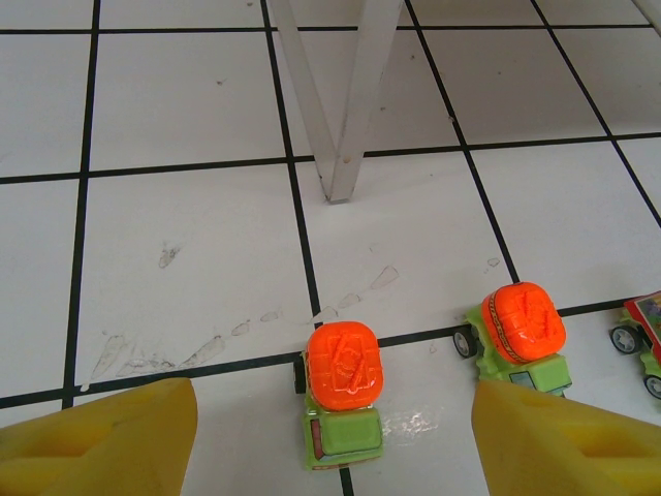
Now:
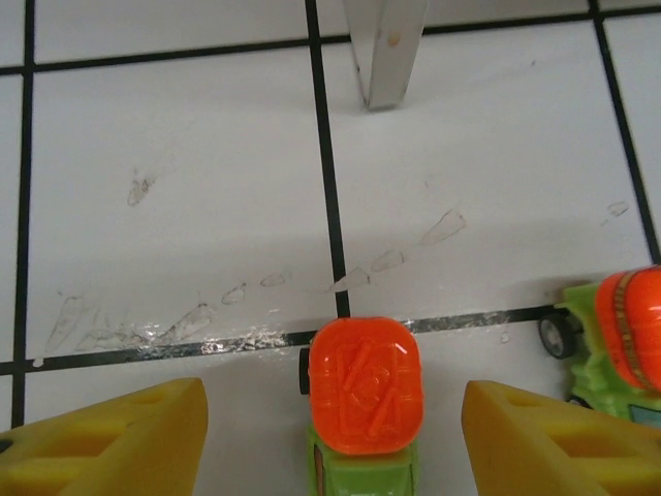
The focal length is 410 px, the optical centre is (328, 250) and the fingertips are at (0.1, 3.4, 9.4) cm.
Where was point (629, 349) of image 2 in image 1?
[501, 334]
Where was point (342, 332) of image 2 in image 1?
[328, 329]
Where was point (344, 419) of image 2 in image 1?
[334, 382]
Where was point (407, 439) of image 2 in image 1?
[375, 395]
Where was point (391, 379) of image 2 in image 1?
[362, 356]
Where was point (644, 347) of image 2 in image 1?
[507, 330]
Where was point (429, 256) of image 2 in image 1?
[376, 297]
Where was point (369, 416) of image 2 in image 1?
[350, 380]
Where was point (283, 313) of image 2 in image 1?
[278, 340]
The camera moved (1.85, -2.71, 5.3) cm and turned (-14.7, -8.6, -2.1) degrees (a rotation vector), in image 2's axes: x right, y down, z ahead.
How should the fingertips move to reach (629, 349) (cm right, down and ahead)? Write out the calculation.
Same point in image 1: (501, 334)
Lens distortion: small
Corrected for the turn = (501, 334) rotated by (14.7, 8.6, 2.1) degrees = (573, 238)
Disparity in y = 238 - 349 = -111 px
Pixels from centre = 238 - 250 = -12 px
Depth = (focal length · move down - pixels from centre · move ahead) / disparity = (410 · (-2.71) - (-12) · 5.3) / (-111) = (-1111.1 - (-63.6)) / (-111) = -1047.5 / (-111) = 9.4 cm
Right of the camera = (x - centre x) · depth / focal length = (629 - 328) · 9.4 / 410 = 6.9 cm
Down from the camera = (y - centre y) · depth / focal length = (349 - 250) · 9.4 / 410 = 2.3 cm
From the fingertips = (right, down, depth) - fingertips = (6.9, 2.3, 9.4) - (0.1, 3.4, 9.4) = (6.8, -1.1, 0.0) cm
If I closed now, would that point be between the fingertips? no
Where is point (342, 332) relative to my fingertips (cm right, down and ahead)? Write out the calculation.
Same point in image 1: (328, 329)
Lens distortion: small
Corrected for the turn = (328, 329) rotated by (14.7, 8.6, 2.1) degrees = (389, 224)
Disparity in y = 224 - 332 = -108 px
Pixels from centre = 224 - 250 = -26 px
Depth = (focal length · move down - pixels from centre · move ahead) / disparity = (410 · (-2.71) - (-26) · 5.3) / (-108) = (-1111.1 - (-137.8)) / (-108) = -973.3 / (-108) = 9.0 cm
Right of the camera = (x - centre x) · depth / focal length = (342 - 328) · 9.0 / 410 = 0.3 cm
Down from the camera = (y - centre y) · depth / focal length = (332 - 250) · 9.0 / 410 = 1.8 cm
From the fingertips = (right, down, depth) - fingertips = (0.3, 1.8, 9.0) - (0.1, 3.4, 9.4) = (0.2, -1.6, -0.4) cm
If I closed now, would that point be between the fingertips? maybe
